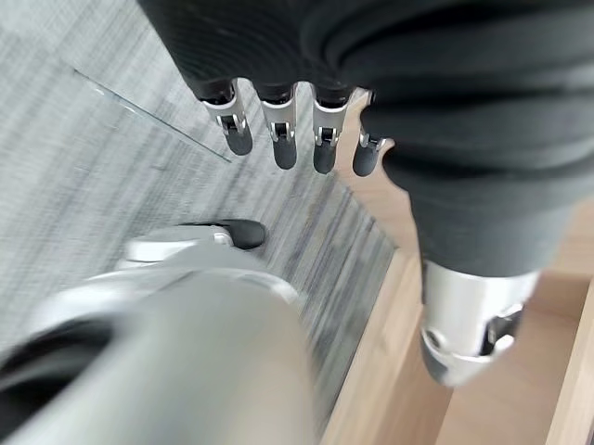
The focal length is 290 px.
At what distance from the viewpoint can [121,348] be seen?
0.536 ft

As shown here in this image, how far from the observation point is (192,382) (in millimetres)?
150

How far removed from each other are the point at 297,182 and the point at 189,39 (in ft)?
2.129

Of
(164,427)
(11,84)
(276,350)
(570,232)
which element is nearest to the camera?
(164,427)

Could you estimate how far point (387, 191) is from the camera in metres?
0.615

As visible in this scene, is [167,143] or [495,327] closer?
[495,327]

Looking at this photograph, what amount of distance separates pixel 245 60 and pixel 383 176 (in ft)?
1.781

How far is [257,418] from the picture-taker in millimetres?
150

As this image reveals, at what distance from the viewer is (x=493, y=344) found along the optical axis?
2.82 inches

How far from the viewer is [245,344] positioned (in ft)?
0.615

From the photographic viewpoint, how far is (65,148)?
51.9 cm

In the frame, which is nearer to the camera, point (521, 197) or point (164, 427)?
point (521, 197)

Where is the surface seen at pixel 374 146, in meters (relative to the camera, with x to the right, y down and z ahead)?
(0.036, -0.047, 0.149)

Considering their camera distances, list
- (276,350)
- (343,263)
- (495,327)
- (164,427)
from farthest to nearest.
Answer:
(343,263)
(276,350)
(164,427)
(495,327)

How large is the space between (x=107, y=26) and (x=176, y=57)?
66.5cm

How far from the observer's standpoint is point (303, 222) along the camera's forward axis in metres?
0.720

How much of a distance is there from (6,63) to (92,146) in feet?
0.578

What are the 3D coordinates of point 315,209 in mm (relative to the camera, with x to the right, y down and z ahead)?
(29, -74, 732)

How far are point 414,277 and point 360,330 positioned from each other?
207mm

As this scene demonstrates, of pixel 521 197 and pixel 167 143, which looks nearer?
pixel 521 197

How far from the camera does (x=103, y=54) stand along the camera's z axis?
0.538m

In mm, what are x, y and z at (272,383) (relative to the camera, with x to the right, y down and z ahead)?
(-19, 87, 175)
